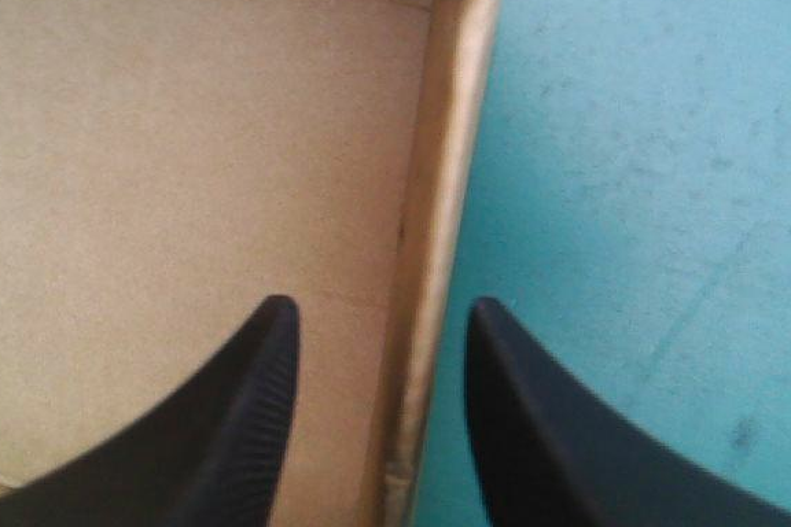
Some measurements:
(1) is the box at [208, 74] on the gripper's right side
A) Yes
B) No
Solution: B)
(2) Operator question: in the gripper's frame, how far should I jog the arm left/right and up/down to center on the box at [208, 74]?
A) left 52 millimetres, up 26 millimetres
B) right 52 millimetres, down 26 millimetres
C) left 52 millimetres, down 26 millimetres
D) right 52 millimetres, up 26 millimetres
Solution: A)
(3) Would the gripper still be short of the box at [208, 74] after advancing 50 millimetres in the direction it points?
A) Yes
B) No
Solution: A)
